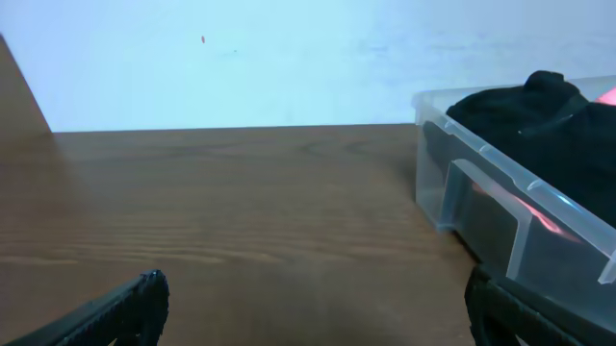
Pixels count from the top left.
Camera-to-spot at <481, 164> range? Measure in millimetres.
roughly 237 mm
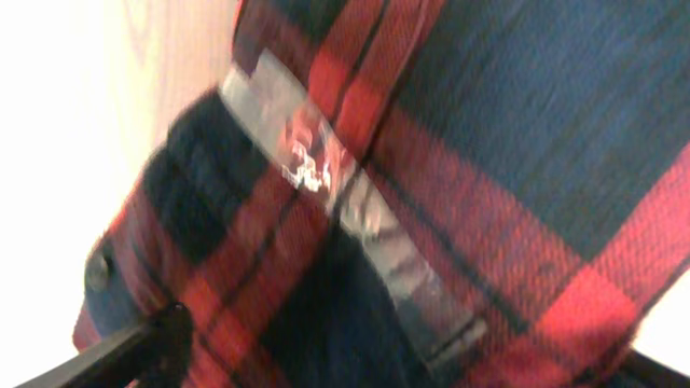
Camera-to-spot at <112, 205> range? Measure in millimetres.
roughly 344 mm
